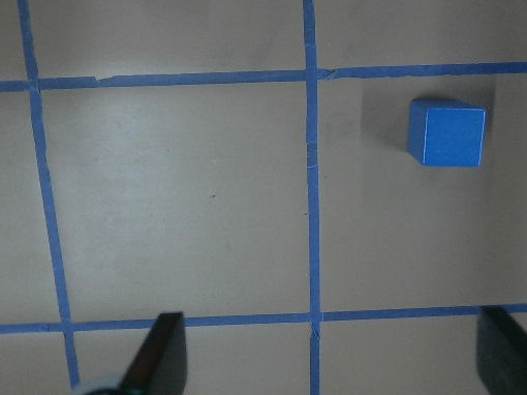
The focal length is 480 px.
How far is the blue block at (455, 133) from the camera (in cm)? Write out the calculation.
Actual span ≈ 6.2 cm
Edge pixels: (409, 132), (483, 134)
Span in the image = √((483 − 409)² + (134 − 132)²) = 74 px
Depth = focal length × actual span / span in the image = 480 × 6.2 / 74 = 40.2 cm
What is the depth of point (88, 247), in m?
0.455
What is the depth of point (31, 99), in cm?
42.4
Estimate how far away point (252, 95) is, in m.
0.429
